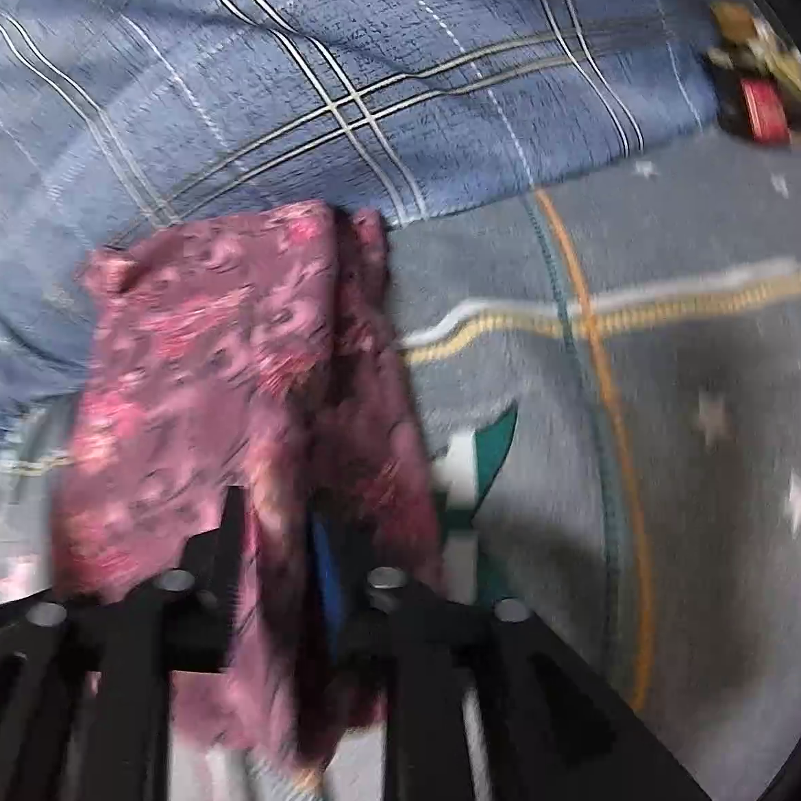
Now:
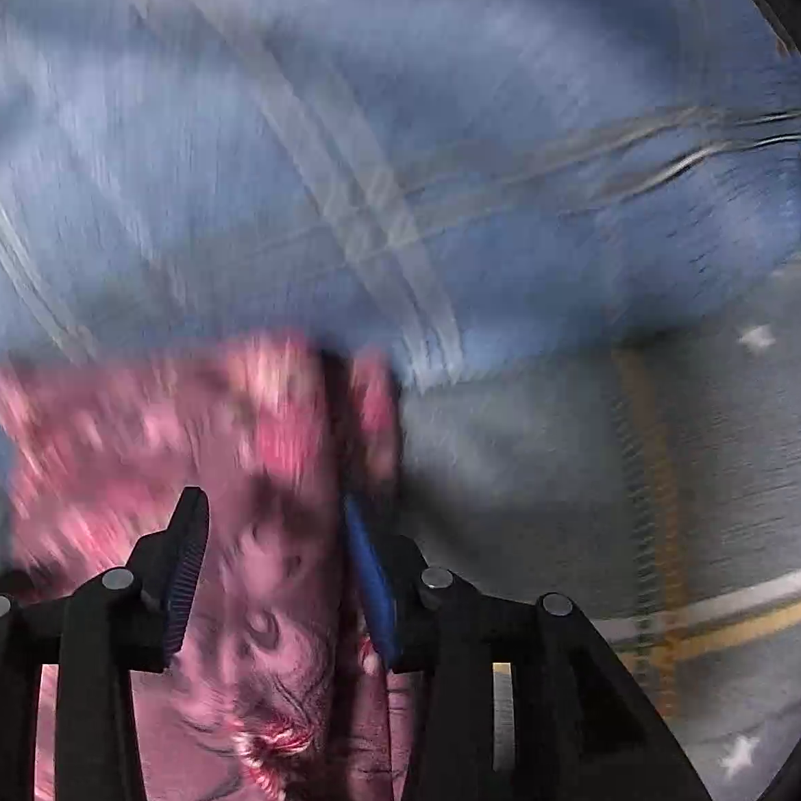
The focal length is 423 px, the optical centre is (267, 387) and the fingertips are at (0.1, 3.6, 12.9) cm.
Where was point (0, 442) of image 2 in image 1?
[82, 332]
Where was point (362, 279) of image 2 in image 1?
[360, 153]
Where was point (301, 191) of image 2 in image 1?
[319, 100]
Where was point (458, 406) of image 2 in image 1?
[426, 229]
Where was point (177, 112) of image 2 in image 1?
[242, 55]
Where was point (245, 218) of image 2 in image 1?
[284, 119]
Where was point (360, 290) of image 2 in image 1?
[359, 161]
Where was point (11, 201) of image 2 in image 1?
[119, 120]
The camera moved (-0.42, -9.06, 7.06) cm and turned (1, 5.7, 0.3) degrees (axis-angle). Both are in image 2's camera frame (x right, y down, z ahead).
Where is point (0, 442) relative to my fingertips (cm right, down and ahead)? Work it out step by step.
Same point in image 1: (82, 332)
Lens distortion: too large to triangulate
Depth ≈ 28.5 cm
Right of the camera ≈ -21.2 cm
Down from the camera ≈ 4.4 cm
Offset = (right, down, depth) - fingertips = (-21.2, 4.4, 28.5) - (0.1, 3.6, 12.9) = (-21.3, 0.8, 15.6) cm
Would the fingertips close on that exact spot? no
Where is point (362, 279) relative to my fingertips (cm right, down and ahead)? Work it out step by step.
Same point in image 1: (360, 153)
Lens distortion: too large to triangulate
Depth ≈ 13.9 cm
Right of the camera ≈ 3.3 cm
Down from the camera ≈ -3.7 cm
Offset = (right, down, depth) - fingertips = (3.3, -3.7, 13.9) - (0.1, 3.6, 12.9) = (3.2, -7.3, 1.0) cm
Would the fingertips close on that exact spot? no
